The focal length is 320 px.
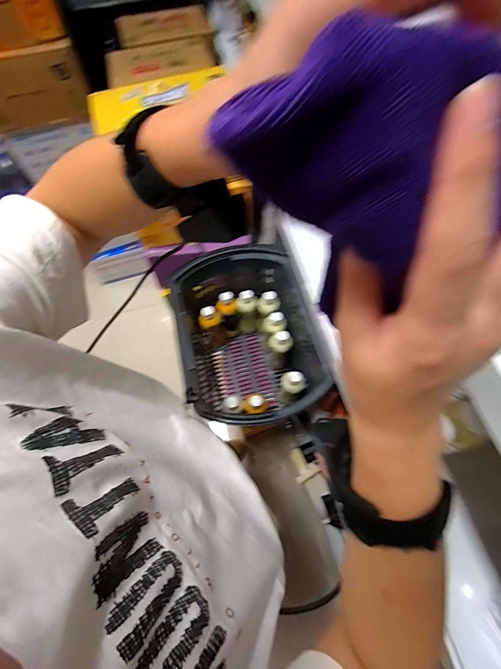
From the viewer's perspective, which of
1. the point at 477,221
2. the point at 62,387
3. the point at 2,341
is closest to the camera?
the point at 477,221

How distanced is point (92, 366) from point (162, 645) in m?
0.228

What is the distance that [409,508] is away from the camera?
0.196m

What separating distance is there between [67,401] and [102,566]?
135mm

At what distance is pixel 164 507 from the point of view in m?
0.287

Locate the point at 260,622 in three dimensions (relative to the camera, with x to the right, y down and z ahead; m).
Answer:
(0.008, 0.257, 0.285)

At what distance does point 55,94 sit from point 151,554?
55.85 inches

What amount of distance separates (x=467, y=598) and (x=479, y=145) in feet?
2.154

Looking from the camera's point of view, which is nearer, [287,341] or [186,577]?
[186,577]

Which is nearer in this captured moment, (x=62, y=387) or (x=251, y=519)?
(x=62, y=387)

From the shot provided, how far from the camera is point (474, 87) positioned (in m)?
0.085

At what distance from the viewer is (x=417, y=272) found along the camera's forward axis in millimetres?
113

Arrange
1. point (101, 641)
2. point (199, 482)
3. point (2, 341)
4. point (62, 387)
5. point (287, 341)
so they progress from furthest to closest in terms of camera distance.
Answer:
point (287, 341) → point (199, 482) → point (62, 387) → point (2, 341) → point (101, 641)

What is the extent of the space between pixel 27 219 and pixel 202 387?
637 mm

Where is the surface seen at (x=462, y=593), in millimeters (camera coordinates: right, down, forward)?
(327, 398, 491)

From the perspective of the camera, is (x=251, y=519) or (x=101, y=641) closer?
(x=101, y=641)

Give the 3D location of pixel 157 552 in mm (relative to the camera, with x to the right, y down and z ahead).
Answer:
(-71, 167, 244)

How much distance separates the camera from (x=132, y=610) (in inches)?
7.79

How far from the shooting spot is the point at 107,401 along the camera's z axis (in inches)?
12.76

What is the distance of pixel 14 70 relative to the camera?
0.986 metres

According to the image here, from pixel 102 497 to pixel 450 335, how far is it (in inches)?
9.60

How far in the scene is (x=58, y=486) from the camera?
0.207m

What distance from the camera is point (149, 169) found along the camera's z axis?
207mm
